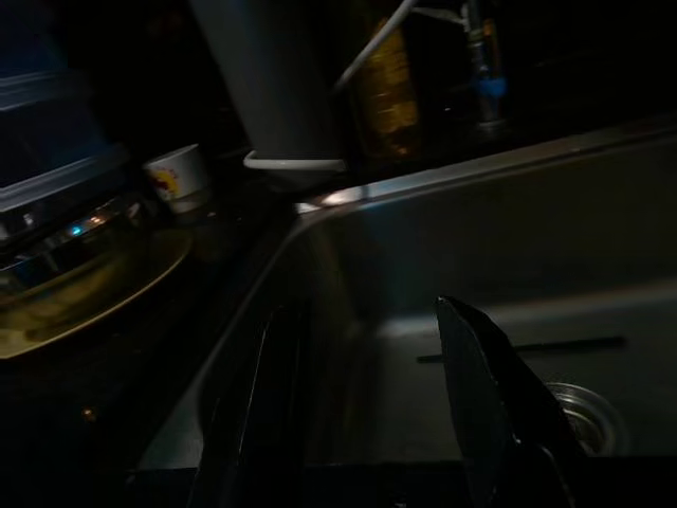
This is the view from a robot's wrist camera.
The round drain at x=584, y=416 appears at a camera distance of 0.394 m.
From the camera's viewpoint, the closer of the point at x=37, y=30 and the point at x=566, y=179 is the point at x=566, y=179.
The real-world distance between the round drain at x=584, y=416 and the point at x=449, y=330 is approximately 0.379 m.
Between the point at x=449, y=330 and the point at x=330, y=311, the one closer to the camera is the point at x=449, y=330.
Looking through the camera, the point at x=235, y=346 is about 0.345 m away.
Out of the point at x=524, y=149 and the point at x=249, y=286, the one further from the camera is the point at x=524, y=149.
